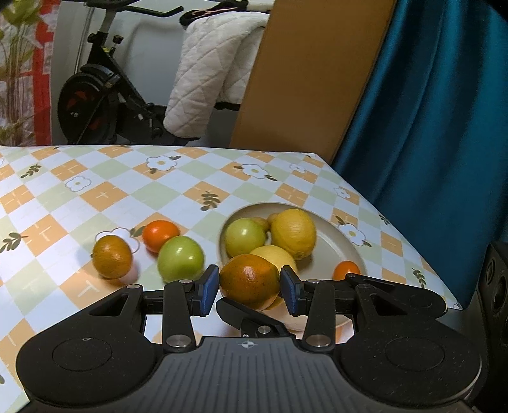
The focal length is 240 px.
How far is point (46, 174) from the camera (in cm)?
28.4
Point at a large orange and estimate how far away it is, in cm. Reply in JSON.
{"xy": [249, 280], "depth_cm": 14.4}
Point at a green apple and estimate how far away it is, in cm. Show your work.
Position in the image: (244, 237)
Endpoints: (223, 241), (263, 230)
Apparent span = sqrt((263 - 223)^2 + (241 - 230)^2) = 41 px
Actual span ≈ 4.4 cm
Distance = focal length * actual span / apparent span = 240 * 4.4 / 41 = 25.8 cm
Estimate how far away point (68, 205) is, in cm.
25.7
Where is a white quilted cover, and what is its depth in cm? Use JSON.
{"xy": [210, 70], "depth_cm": 65.6}
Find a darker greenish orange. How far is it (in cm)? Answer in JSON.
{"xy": [111, 256], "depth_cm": 19.0}
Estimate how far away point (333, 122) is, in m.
0.613
